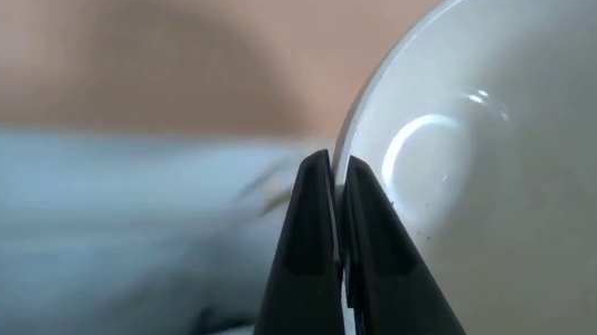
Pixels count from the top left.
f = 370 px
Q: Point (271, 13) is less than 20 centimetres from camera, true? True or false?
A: False
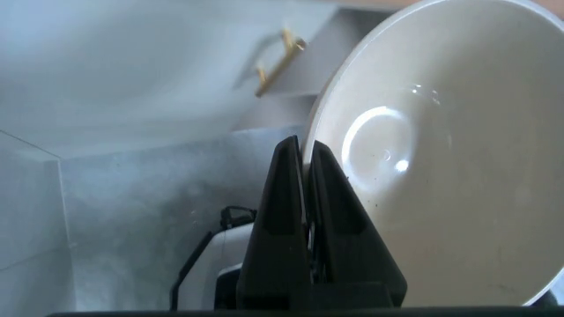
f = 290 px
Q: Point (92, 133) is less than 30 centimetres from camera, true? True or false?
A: False
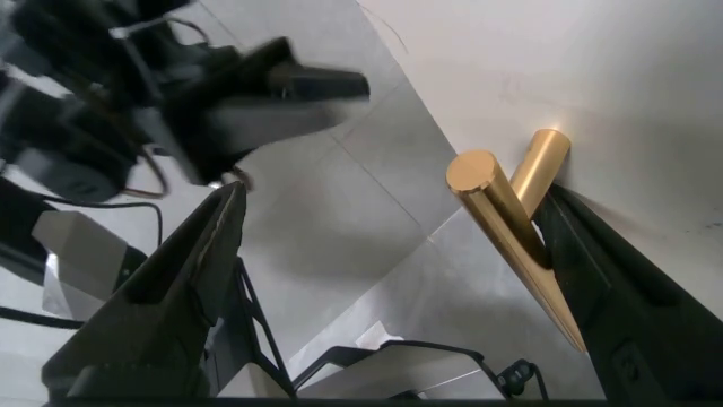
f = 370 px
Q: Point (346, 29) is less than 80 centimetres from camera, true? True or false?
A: True
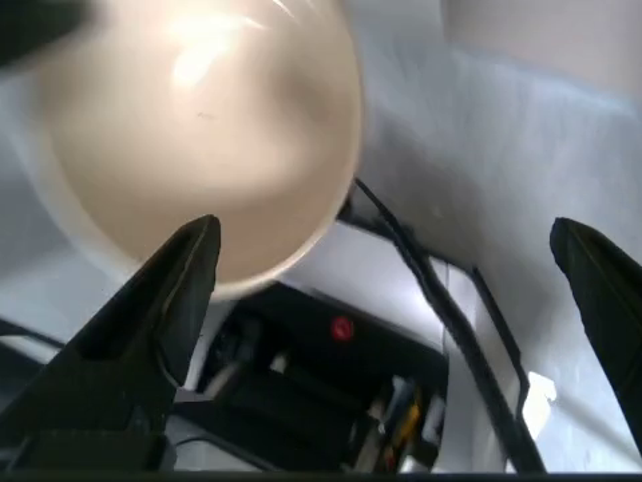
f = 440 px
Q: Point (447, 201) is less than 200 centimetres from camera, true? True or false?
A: True
